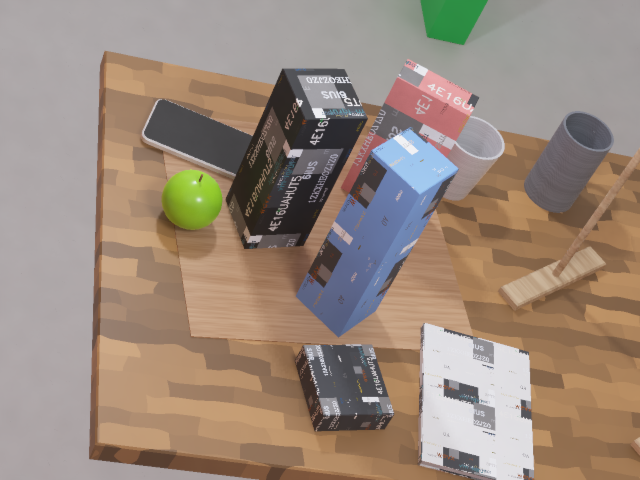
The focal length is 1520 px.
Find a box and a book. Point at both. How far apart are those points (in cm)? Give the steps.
Box: pixel (295, 157), depth: about 153.7 cm
Book: pixel (474, 407), depth: about 158.7 cm
Gap in the image plane: about 31.8 cm
Depth gap = 158.7 - 153.7 = 5.0 cm
Straight-line distance = sqrt(gap in the image plane^2 + depth gap^2) = sqrt(31.8^2 + 5.0^2) = 32.2 cm
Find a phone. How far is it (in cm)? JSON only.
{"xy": [195, 138], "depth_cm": 170.9}
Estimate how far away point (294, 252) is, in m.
1.658
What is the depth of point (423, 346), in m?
1.620
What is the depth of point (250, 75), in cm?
318.1
